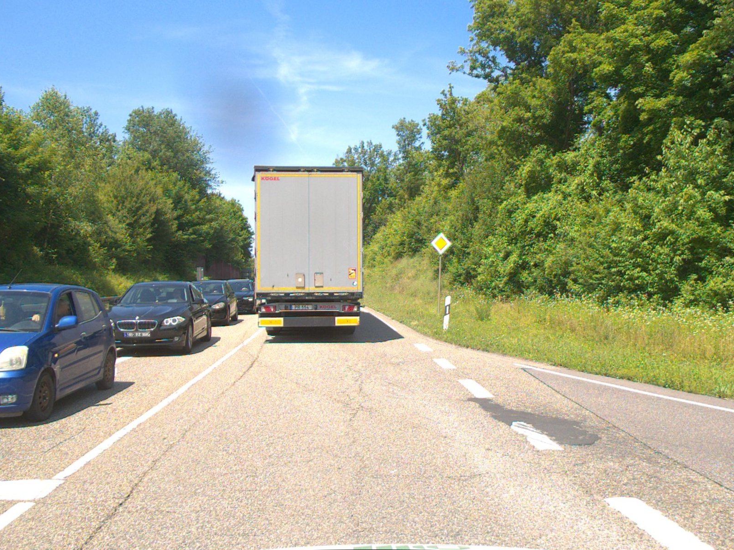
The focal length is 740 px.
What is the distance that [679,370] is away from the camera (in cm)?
1304

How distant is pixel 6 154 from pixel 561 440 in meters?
28.2

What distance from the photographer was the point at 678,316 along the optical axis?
18081mm

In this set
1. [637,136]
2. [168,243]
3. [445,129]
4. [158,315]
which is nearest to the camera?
[158,315]

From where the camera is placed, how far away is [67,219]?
137ft

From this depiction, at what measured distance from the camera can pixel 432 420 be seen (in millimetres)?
8358

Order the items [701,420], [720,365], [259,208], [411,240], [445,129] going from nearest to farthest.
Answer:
[701,420] → [720,365] → [259,208] → [411,240] → [445,129]

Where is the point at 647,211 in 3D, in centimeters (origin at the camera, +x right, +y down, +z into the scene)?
(855, -184, 2252)

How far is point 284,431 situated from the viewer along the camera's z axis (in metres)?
7.66

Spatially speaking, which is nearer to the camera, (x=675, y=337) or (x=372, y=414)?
(x=372, y=414)

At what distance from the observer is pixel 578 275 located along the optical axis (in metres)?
24.4

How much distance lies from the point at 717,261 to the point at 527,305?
774 cm

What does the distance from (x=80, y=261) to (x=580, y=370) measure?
39.1 metres

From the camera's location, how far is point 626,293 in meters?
21.9

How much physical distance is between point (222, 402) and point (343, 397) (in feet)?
5.28

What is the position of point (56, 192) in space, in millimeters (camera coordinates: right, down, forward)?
(-16316, -4152, 39053)

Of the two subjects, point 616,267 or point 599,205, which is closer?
point 616,267

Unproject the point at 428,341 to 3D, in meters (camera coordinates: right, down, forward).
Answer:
(1.55, 1.59, 18.64)

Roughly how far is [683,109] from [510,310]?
8.25 metres

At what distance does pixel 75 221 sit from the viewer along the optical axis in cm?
4046

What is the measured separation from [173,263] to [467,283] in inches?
1753

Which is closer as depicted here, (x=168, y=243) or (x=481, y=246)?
(x=481, y=246)

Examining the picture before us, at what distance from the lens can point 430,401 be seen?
9.72 metres
